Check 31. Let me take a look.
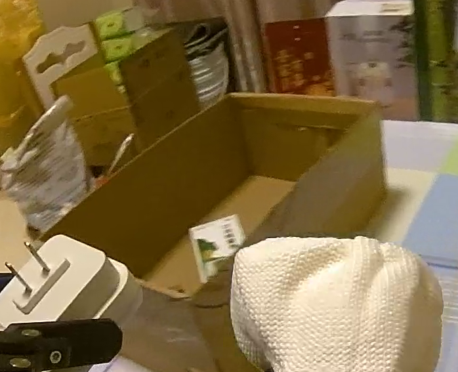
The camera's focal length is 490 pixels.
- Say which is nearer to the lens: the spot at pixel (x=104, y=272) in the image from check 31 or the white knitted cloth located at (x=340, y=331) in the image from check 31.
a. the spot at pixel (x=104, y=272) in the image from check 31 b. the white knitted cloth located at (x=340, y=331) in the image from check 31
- b
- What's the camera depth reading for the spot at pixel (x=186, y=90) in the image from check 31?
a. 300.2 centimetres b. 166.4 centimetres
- b
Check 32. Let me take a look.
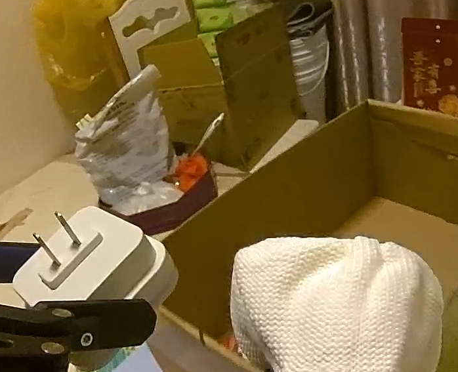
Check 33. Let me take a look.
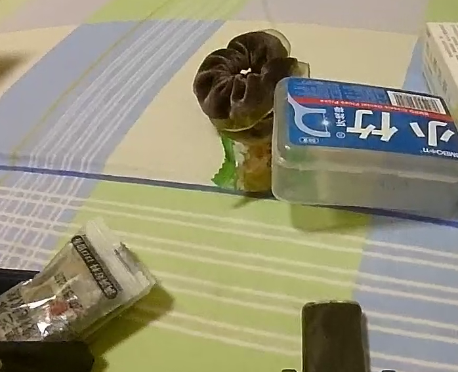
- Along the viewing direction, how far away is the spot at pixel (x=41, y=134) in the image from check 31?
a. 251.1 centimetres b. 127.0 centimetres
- b
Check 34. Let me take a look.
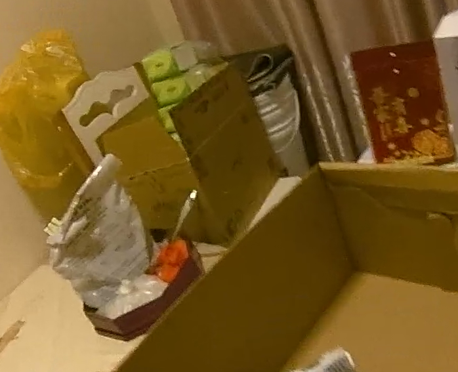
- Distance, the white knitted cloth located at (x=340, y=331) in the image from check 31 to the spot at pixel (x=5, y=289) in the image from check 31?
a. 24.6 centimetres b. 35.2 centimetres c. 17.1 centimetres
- c
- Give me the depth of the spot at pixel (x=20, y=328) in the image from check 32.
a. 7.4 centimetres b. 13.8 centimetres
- b
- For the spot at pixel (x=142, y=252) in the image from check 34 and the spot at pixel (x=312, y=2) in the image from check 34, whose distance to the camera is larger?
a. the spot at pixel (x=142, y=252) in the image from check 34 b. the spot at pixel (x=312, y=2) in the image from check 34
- b
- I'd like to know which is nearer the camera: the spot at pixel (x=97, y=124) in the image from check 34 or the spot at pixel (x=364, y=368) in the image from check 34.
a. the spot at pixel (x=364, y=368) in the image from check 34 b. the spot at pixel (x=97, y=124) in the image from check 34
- a
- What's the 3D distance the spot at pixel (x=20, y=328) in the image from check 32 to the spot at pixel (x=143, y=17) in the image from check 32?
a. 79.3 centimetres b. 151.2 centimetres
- b
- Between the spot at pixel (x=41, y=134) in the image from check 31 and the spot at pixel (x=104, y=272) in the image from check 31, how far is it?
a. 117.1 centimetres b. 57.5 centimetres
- a
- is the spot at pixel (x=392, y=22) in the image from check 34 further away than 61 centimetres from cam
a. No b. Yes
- b
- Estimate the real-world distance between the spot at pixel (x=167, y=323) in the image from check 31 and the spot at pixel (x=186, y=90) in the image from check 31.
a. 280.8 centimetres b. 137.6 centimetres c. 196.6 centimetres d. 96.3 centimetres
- b
